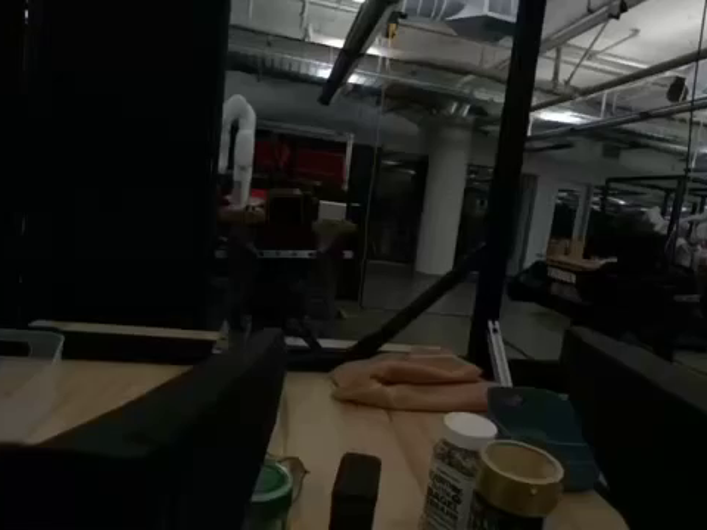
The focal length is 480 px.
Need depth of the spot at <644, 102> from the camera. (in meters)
Somewhere near 4.70m.

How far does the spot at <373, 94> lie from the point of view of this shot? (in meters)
Roughly 5.06m from the viewpoint.

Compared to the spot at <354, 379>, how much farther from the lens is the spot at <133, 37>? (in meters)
The spot at <133, 37> is farther by 0.73m.

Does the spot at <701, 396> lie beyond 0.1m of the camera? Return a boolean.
False

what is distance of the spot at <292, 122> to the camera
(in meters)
That's 5.13m.

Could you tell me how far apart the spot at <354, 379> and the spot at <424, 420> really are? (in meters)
Somewhere around 0.13m.

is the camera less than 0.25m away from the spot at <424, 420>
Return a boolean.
False

